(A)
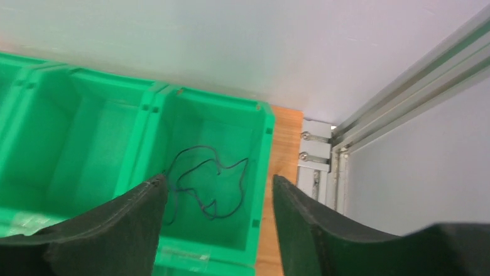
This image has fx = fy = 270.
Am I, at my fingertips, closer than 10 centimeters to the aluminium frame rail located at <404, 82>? No
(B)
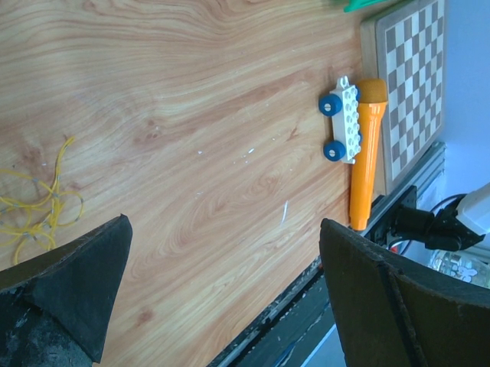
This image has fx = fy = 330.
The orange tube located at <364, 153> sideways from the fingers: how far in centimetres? 20.3 centimeters to the right
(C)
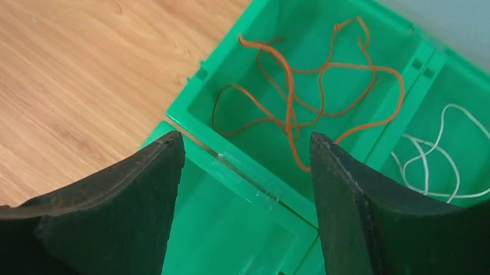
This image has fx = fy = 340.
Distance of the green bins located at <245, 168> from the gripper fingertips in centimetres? About 6.1 centimeters
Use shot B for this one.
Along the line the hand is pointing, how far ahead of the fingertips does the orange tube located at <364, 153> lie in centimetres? About 26.2 centimeters
